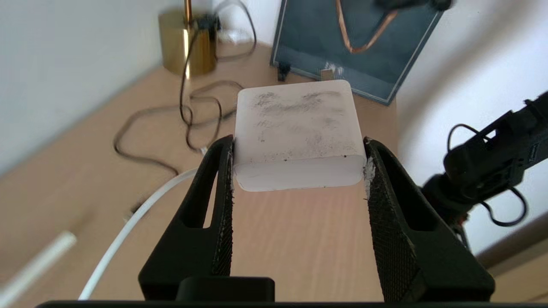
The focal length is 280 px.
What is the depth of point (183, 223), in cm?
9.0
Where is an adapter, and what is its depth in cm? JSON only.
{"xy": [297, 136], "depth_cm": 12.5}
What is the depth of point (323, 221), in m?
0.43
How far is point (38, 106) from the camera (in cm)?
39.3
